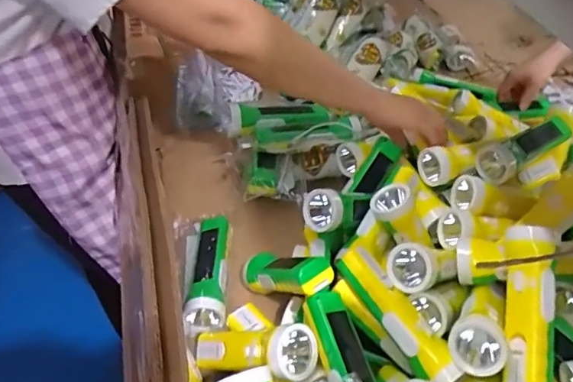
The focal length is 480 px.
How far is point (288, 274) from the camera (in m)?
0.57
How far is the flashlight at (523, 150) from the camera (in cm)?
67.8
